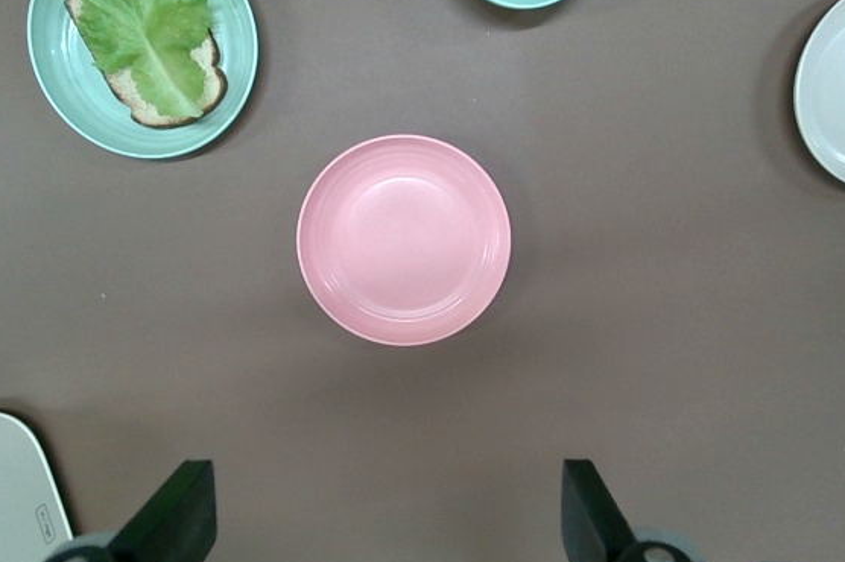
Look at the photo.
Estimate how far from the lens the pink plate near (403, 225) is.
=> Maybe 56 centimeters.
Up or down, in the image from the gripper's camera, to point the fingers at the pink plate near (403, 225)?
=> The answer is up.
